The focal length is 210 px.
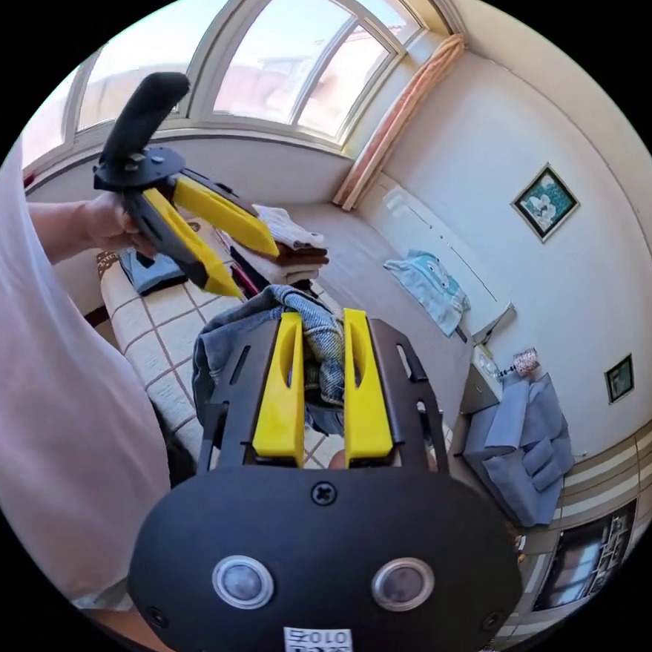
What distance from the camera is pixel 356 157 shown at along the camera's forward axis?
1799mm

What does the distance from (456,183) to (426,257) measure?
83.3 centimetres

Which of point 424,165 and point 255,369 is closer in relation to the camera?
point 255,369

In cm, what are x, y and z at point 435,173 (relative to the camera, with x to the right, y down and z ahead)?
(106.6, -152.4, 159.1)

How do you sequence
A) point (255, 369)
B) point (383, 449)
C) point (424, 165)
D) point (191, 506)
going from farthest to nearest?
point (424, 165) → point (255, 369) → point (383, 449) → point (191, 506)

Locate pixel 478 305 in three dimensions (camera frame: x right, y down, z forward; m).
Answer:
(1.560, -0.236, 1.805)

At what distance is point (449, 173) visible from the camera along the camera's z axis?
150.7 centimetres

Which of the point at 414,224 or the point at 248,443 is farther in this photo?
the point at 414,224

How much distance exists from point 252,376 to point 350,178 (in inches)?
96.93

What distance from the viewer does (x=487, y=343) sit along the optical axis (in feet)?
6.159

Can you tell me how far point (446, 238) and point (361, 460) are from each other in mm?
2291

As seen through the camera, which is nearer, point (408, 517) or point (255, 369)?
point (408, 517)

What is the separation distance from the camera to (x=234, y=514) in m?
0.037

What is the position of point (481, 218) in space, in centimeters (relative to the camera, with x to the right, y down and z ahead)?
(147.5, -105.3, 151.5)

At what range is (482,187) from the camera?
1386mm

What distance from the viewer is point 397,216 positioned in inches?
78.44

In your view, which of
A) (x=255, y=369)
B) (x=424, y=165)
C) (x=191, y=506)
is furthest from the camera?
(x=424, y=165)

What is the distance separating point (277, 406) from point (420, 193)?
238.8 cm

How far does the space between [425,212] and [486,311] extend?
1.183m

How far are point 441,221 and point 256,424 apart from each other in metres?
2.322

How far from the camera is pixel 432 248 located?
74.83 inches

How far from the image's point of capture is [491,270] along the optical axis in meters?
1.634

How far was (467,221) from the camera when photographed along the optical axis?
1604mm
